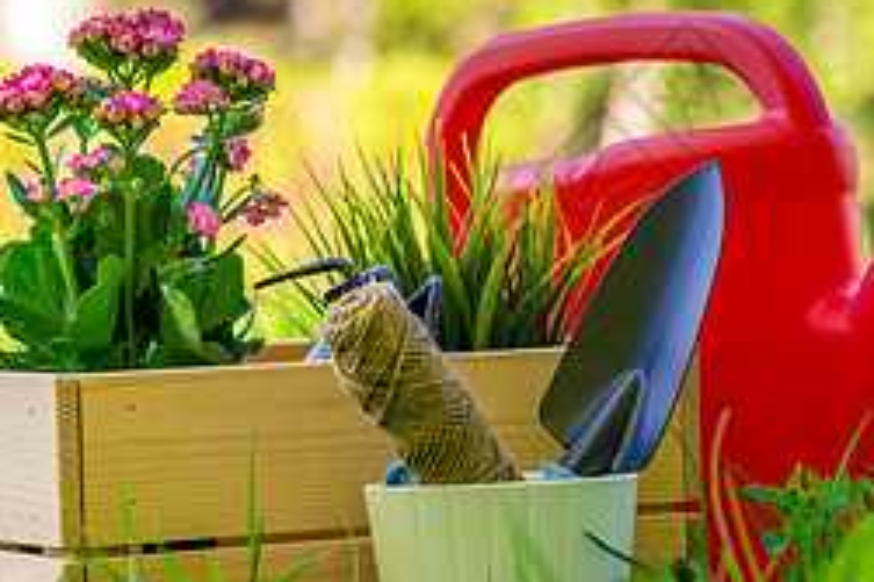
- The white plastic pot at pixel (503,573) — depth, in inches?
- 45.6 in
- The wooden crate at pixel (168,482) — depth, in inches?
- 47.8 in
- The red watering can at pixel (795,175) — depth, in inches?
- 54.5 in
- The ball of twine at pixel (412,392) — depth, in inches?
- 45.8 in
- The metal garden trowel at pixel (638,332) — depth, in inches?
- 48.5 in
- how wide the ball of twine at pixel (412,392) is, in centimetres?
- 4.0 cm
